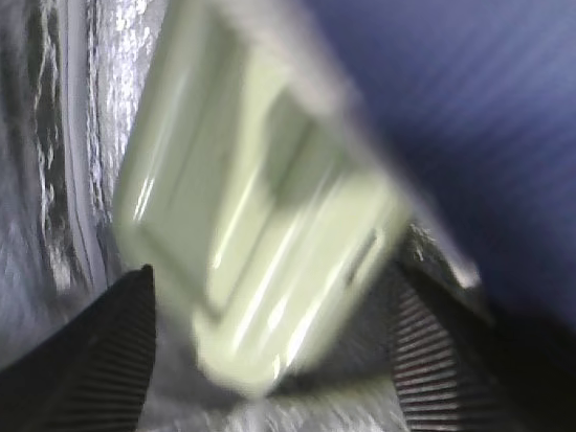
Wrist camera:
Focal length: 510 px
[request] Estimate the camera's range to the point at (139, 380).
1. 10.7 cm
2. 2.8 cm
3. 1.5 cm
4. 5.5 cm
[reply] 1
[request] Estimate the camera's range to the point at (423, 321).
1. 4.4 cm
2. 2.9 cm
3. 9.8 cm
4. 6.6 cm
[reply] 3
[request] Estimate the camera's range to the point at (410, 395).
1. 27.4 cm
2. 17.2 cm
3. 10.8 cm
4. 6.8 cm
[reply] 3
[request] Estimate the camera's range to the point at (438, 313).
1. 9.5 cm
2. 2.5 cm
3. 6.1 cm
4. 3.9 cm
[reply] 1
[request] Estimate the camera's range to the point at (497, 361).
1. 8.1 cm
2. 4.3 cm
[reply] 1
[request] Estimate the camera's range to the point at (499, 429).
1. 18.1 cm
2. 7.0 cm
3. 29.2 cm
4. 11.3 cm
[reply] 2
